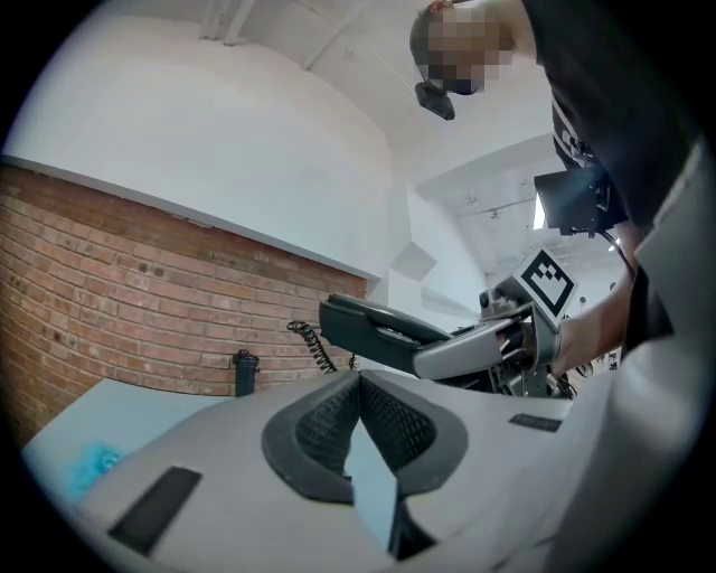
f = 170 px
Need the camera-distance difference: point (348, 175) minus point (233, 358). I need it in centimeters. Round it. Digits only.
=> 45
distance camera the telephone at pixel (369, 323)
I need it in centimeters. Round it. Digits only.
=> 16
I'm trying to tell which is farther from the camera, point (470, 253) or point (256, 251).
=> point (470, 253)
What's the depth to point (501, 261) (centimeters)? Round it. Digits only.
=> 398
Find the distance between point (469, 320) and the camera. I need it in centimeters. Round it. Digits only.
=> 299
Camera-to-point (463, 349) range (centimeters)? Round it. Digits only.
=> 12
